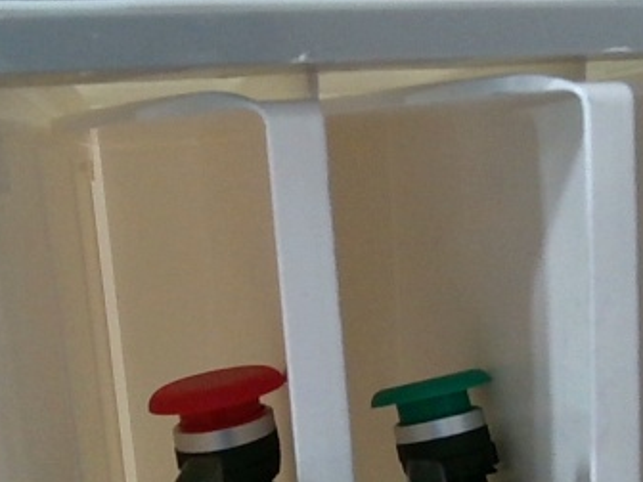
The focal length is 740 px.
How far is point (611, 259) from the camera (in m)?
0.161
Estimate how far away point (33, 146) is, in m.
0.174
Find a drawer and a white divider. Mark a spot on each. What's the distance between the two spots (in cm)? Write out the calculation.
Drawer: pixel (314, 39), depth: about 13.8 cm
White divider: pixel (314, 414), depth: about 15.2 cm
Difference in the image plane: about 7.3 cm
Depth difference = 15.2 - 13.8 = 1.4 cm
Straight-line distance = sqrt(difference in the image plane^2 + depth difference^2) = sqrt(7.3^2 + 1.4^2) = 7.4 cm
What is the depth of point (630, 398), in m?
0.165
